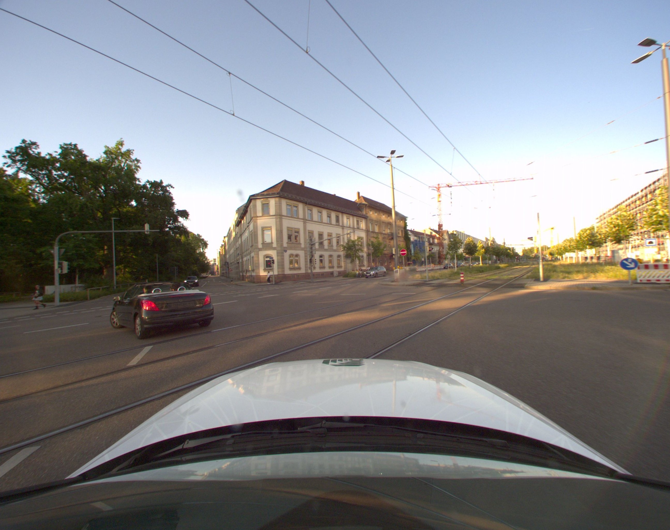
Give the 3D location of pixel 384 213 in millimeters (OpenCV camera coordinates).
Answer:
(10874, -12002, 60804)

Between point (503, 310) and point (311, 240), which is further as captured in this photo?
point (311, 240)

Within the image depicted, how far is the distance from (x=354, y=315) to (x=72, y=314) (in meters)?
15.7

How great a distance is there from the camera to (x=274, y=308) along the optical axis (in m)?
10.3

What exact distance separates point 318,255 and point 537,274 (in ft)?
94.7

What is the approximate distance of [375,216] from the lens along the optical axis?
57410 millimetres

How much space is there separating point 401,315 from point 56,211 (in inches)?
1341

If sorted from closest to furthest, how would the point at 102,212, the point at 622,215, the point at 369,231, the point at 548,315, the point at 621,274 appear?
the point at 548,315
the point at 621,274
the point at 622,215
the point at 102,212
the point at 369,231

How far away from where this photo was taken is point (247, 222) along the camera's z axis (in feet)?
140

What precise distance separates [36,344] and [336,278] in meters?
34.2

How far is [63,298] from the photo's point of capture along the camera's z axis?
20404mm

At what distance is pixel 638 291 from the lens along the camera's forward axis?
1053cm

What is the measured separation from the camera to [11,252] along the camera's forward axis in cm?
2340

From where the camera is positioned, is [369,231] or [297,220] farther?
[369,231]

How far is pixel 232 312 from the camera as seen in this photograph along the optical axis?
9742 mm

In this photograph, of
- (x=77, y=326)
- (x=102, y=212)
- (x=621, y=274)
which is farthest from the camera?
(x=102, y=212)

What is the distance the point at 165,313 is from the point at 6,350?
3717 mm

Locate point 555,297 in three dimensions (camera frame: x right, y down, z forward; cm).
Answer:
(821, 128, 955)

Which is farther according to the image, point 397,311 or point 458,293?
point 458,293

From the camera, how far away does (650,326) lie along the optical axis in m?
5.31

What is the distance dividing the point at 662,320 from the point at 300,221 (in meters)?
36.0

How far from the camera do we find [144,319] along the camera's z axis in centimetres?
581

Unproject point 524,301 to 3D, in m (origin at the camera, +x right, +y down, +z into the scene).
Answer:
(6.64, 1.33, 9.00)
